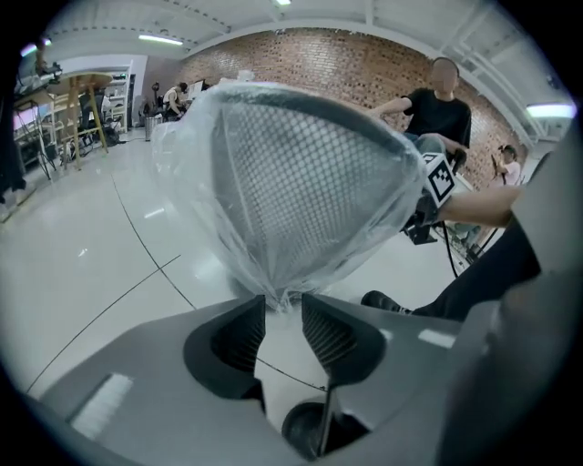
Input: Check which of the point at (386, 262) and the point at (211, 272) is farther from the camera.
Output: The point at (386, 262).
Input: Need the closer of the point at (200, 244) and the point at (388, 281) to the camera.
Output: The point at (200, 244).
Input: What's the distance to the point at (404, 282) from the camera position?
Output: 375 mm.
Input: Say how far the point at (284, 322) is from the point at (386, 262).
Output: 410 mm.
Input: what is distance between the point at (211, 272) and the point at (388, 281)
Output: 482 mm.
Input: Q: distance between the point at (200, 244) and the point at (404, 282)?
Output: 632 mm.
